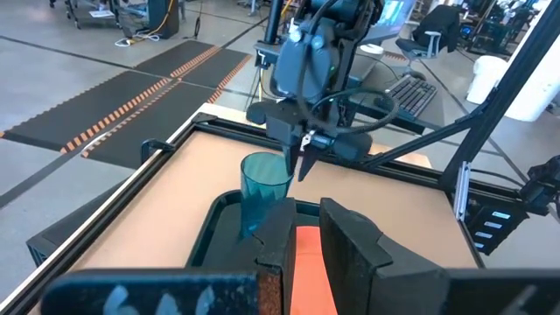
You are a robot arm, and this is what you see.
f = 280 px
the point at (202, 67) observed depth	4.17 m.
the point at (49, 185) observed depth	1.97 m.
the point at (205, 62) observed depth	4.34 m.
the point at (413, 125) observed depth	1.20 m.
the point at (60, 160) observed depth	2.19 m.
